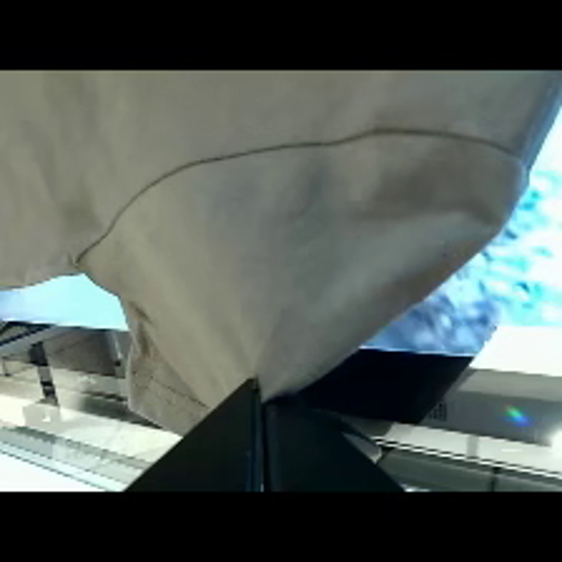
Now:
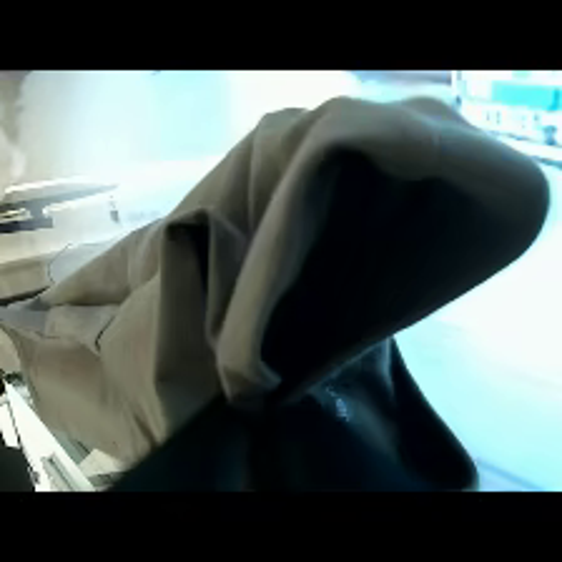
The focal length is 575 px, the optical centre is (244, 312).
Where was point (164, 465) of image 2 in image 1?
on the gripper
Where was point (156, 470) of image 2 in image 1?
on the gripper
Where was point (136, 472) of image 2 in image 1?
on the gripper
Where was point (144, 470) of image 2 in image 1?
on the gripper
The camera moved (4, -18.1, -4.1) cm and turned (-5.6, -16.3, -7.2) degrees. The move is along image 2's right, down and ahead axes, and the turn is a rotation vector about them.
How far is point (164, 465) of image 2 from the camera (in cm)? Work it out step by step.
In image 1: it moves with the camera, so can't triangulate
Depth by eye ≈ 10.8 cm
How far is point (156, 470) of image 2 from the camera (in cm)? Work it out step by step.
In image 1: it moves with the camera, so can't triangulate
Depth by eye ≈ 10.6 cm
